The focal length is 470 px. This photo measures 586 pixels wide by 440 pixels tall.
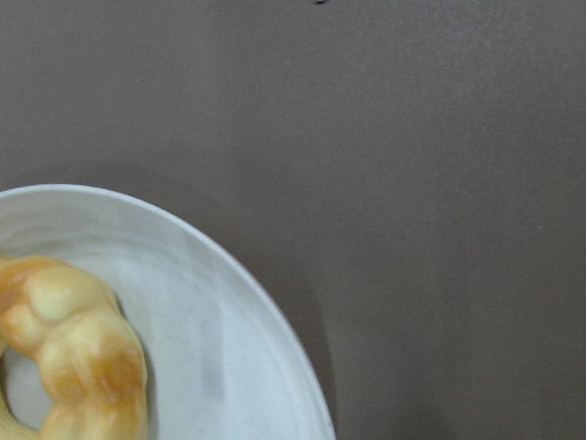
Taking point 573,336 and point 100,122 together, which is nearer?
point 573,336

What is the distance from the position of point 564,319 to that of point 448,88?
0.271ft

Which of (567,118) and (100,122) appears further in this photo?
(100,122)

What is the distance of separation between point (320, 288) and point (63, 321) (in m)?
0.09

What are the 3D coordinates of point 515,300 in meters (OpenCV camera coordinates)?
(0.072, 0.026, 0.150)

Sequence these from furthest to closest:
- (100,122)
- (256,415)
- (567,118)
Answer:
(100,122) > (256,415) > (567,118)

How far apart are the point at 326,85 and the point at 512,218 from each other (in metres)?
0.08

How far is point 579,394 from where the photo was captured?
14.6cm

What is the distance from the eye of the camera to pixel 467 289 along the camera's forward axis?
154 millimetres

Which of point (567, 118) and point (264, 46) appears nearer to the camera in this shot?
point (567, 118)

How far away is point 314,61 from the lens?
0.17 m

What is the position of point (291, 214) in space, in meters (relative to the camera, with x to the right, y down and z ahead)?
(0.000, -0.002, 0.168)

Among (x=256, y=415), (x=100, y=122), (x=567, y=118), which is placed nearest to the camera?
(x=567, y=118)

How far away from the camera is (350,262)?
6.42 inches

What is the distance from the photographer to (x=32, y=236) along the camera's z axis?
0.587ft

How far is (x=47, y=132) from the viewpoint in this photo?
0.19 meters

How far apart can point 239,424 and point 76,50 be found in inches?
6.24

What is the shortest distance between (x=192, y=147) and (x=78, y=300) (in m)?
0.07

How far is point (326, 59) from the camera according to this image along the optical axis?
16.4 cm

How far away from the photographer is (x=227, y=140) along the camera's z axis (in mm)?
173

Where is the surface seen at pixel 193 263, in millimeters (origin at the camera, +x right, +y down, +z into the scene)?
(-35, 15, 165)

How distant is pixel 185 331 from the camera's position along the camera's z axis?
0.17m

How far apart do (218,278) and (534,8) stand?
0.13 m
